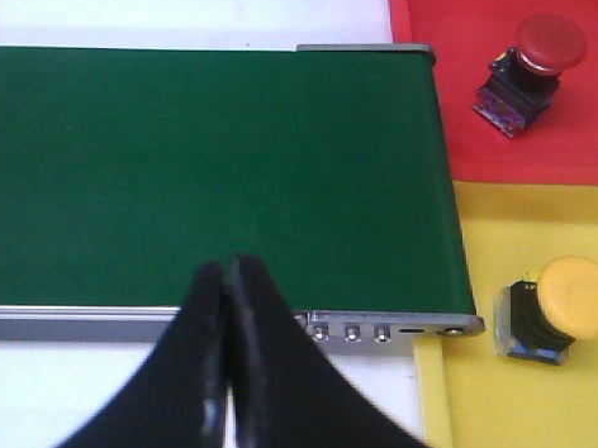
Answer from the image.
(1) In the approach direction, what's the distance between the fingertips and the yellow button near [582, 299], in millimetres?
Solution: 138 millimetres
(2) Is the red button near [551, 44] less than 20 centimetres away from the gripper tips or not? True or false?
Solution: false
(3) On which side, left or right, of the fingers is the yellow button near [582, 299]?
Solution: right
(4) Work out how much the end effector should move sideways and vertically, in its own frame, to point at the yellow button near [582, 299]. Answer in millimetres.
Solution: 153 millimetres right; 93 millimetres down
